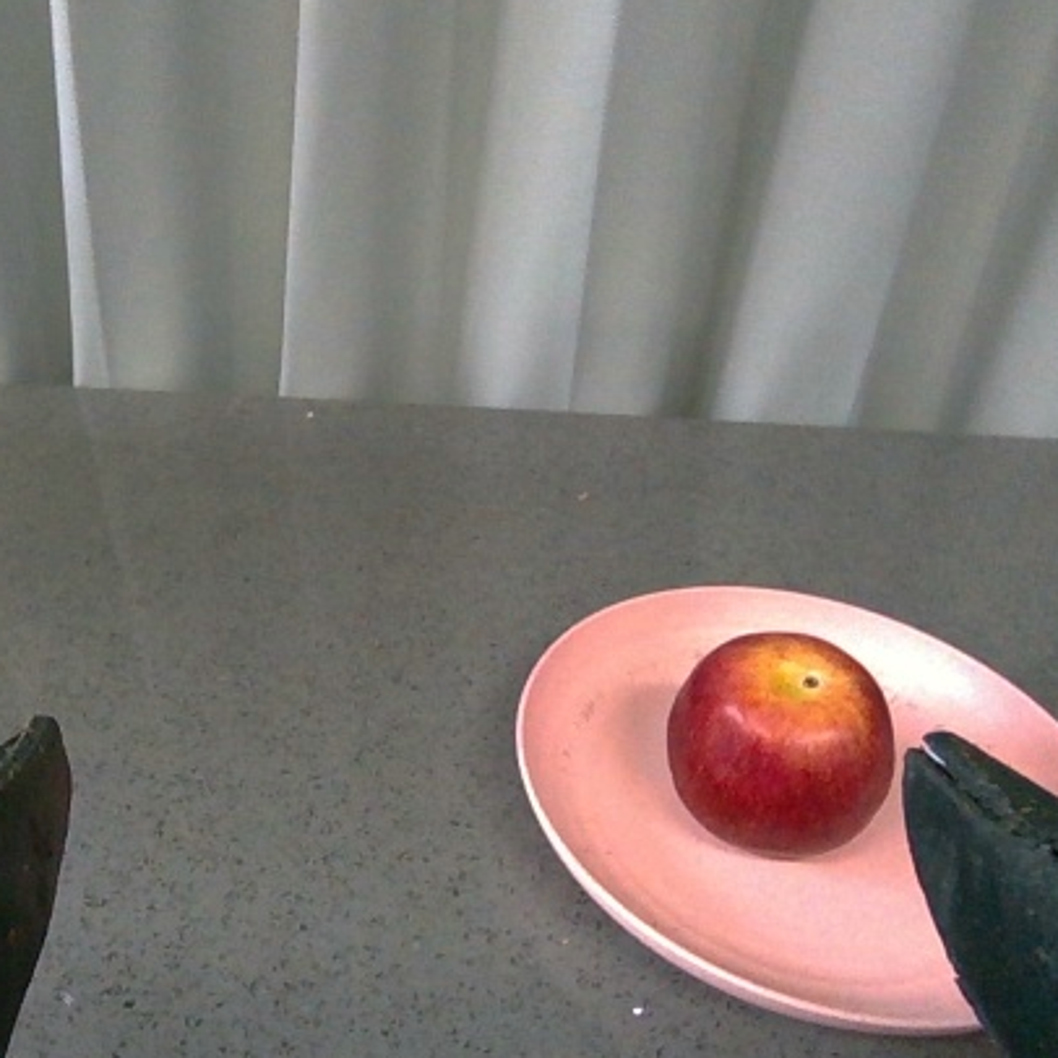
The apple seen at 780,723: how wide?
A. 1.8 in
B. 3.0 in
B
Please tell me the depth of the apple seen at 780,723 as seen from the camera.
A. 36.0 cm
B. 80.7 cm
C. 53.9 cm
A
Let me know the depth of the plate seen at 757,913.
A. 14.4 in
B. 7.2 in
A
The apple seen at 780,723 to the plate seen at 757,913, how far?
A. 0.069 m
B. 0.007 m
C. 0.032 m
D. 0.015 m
A
